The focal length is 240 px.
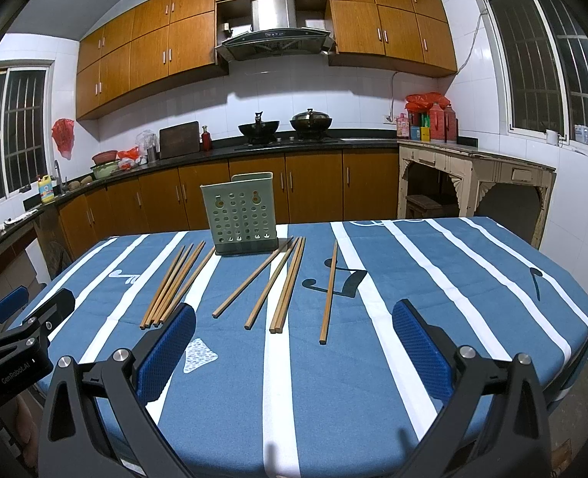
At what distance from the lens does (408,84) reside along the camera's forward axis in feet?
5.685

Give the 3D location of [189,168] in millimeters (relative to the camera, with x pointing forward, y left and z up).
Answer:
(1512, 740, 493)

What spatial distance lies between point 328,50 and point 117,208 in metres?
2.273

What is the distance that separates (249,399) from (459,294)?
1.071ft

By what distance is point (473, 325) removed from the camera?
0.767 ft

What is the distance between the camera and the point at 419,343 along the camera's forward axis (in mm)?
79

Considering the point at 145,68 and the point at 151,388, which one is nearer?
the point at 151,388

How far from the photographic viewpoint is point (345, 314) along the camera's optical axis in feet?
0.977

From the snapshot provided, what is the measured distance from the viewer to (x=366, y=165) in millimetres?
1524

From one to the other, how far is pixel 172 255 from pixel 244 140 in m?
1.767

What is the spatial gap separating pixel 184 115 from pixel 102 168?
98.5cm

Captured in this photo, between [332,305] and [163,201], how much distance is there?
1708 mm

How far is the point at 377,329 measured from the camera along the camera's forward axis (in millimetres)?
264

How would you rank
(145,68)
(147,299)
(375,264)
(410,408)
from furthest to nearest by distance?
(145,68) → (375,264) → (147,299) → (410,408)

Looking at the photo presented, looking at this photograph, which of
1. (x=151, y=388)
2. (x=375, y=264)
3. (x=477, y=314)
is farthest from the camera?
(x=375, y=264)

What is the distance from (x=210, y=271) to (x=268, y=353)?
220 millimetres

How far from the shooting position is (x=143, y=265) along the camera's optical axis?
0.440m

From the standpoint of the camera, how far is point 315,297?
0.334 meters

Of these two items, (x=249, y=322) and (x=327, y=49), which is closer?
(x=249, y=322)

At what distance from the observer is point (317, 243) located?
0.493 meters

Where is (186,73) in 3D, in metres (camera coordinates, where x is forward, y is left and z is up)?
(1.444, 0.880, 1.344)

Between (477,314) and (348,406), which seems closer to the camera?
(348,406)

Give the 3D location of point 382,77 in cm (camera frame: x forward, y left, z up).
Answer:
(172.4, -82.4, 149.9)
